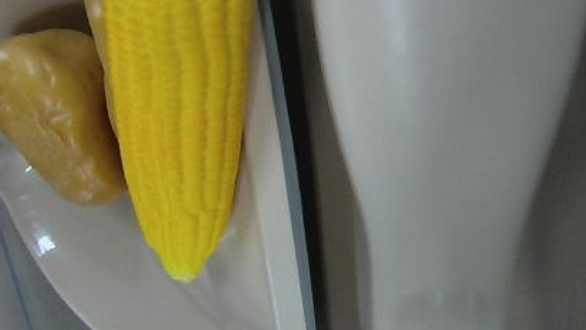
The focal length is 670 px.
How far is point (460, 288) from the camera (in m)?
0.139
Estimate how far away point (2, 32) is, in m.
0.290
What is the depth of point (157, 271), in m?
0.362
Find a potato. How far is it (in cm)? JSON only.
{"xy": [45, 75], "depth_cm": 26.9}
